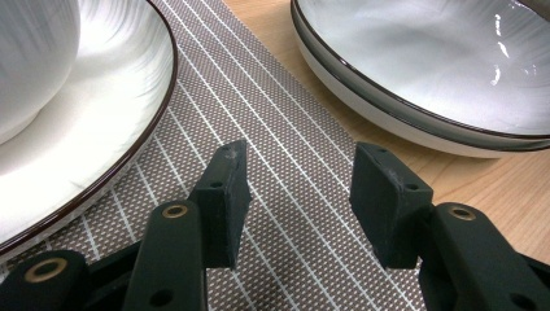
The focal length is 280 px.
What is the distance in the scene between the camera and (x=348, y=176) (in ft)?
0.45

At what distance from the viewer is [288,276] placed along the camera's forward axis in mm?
108

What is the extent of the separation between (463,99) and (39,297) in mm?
208

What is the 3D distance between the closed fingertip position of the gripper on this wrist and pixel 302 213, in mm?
20

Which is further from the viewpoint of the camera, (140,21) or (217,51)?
(217,51)

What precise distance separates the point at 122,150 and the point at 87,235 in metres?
0.03

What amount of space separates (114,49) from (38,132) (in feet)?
0.19

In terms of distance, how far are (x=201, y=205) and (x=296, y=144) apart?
0.264ft

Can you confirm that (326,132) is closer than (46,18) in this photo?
No

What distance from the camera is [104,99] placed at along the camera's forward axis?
5.23 inches

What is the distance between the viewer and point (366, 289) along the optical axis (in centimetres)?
10.9

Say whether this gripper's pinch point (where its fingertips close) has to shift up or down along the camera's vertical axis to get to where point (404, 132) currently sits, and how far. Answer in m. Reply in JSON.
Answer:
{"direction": "up", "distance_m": 0.018}

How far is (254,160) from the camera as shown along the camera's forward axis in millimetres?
135

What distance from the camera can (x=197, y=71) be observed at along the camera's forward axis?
16.3cm

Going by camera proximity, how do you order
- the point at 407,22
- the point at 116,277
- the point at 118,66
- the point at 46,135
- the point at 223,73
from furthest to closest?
the point at 407,22
the point at 223,73
the point at 118,66
the point at 46,135
the point at 116,277

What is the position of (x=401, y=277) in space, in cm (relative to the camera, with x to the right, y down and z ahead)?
(5.1, 5.0, 11.4)

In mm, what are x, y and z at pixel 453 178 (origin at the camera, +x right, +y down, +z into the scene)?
(95, 12, 149)

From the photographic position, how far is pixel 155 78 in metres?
0.13

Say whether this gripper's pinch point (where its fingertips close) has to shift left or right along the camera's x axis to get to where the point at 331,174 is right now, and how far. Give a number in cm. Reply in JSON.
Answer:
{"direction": "right", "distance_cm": 1.8}

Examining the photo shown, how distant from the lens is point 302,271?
0.11 metres

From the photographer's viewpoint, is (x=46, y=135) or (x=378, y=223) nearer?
(x=378, y=223)

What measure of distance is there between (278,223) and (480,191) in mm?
111

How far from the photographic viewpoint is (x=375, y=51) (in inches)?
7.31

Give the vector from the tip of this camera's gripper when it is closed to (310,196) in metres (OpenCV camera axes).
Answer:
(0.007, 0.011, 0.015)

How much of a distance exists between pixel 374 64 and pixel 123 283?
172mm

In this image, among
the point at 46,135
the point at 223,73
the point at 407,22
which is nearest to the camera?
the point at 46,135

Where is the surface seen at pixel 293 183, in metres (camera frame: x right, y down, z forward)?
(0.009, 0.013, 0.131)
